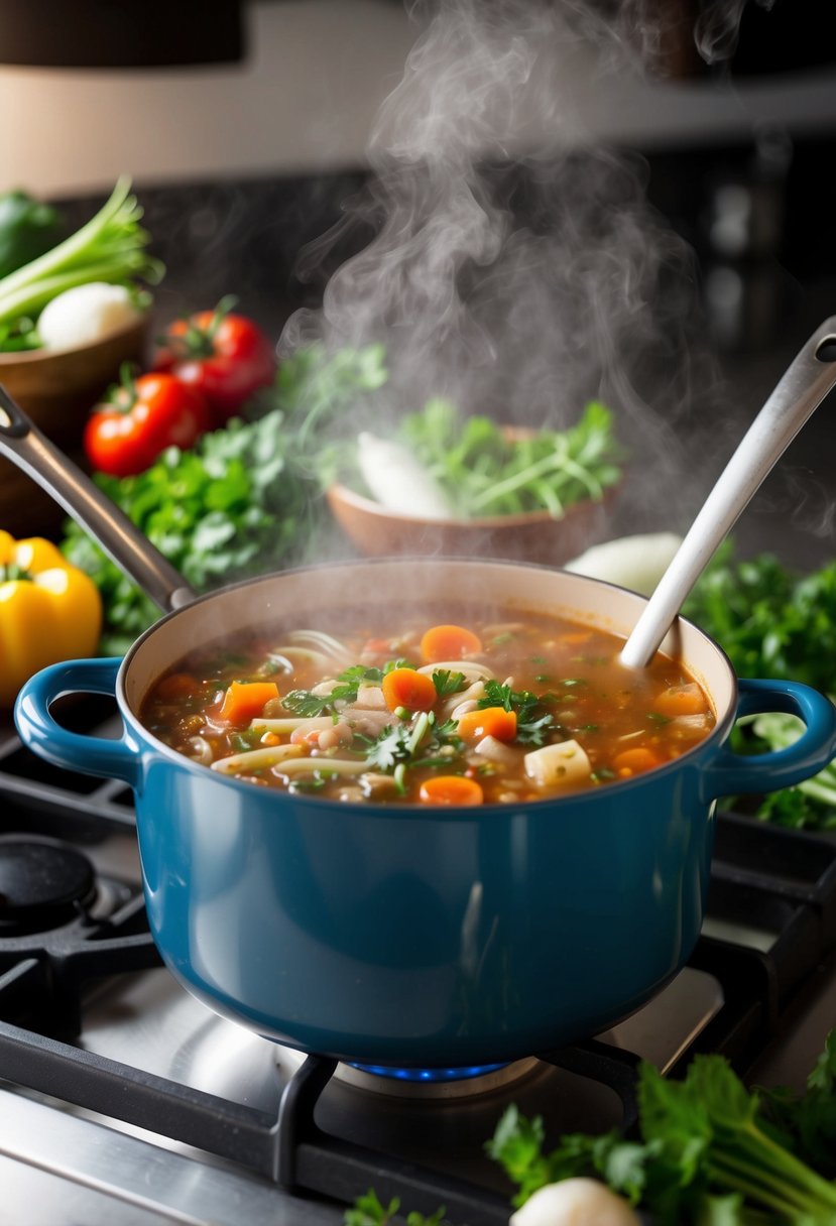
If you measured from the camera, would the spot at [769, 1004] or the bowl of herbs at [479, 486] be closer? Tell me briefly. The spot at [769, 1004], it seems.
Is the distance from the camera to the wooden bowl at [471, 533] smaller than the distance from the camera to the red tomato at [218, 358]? Yes.
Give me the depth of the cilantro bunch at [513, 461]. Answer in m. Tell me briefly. 1.24 m from the camera.
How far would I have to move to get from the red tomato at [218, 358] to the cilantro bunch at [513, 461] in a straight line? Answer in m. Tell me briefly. Somewhere around 0.26 m.
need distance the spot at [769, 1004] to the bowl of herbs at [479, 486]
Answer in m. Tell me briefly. The distance is about 0.46 m.
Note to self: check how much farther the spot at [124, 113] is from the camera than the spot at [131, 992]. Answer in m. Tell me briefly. Something like 0.91 m.
